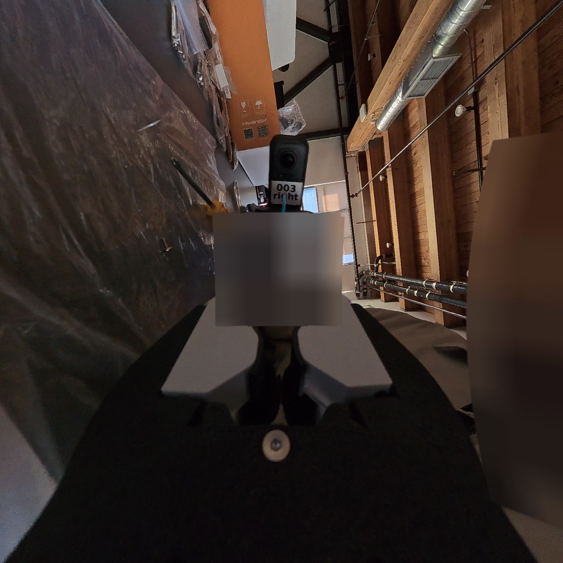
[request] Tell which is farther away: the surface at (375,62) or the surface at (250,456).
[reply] The surface at (375,62)
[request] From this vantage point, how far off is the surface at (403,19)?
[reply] 155 in
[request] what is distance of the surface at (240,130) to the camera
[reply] 16 in
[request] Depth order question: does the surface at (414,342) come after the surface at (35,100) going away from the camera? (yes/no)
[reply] Yes
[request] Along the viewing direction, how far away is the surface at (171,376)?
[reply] 3 in
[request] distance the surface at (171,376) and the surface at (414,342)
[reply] 13 in
